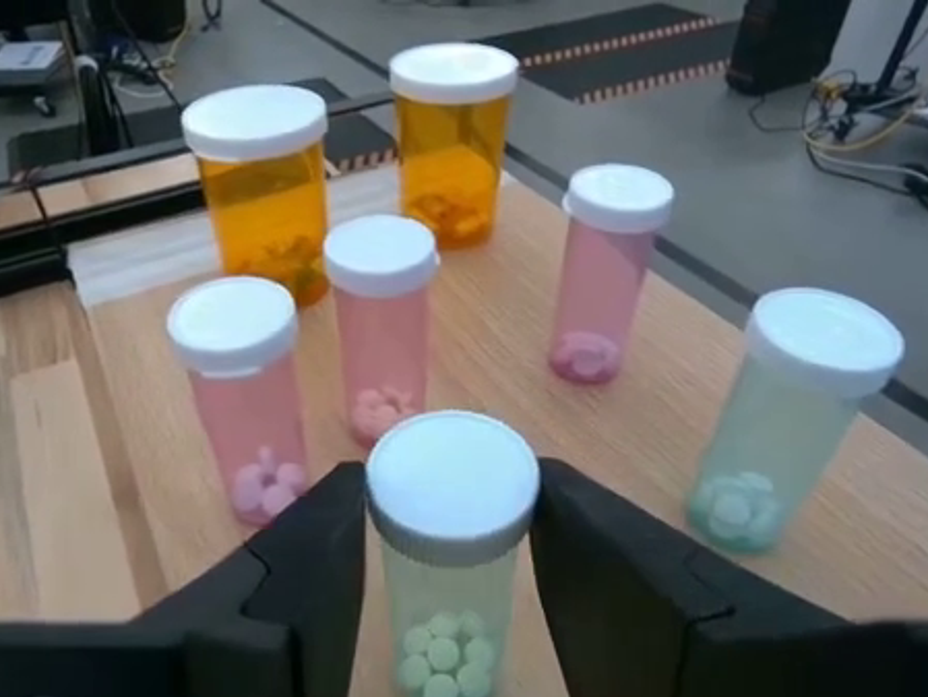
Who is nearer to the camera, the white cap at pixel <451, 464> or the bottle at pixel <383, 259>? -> the white cap
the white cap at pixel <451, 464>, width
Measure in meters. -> about 0.025 meters
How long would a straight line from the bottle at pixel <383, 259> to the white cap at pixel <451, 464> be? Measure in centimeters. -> about 6.7 centimeters
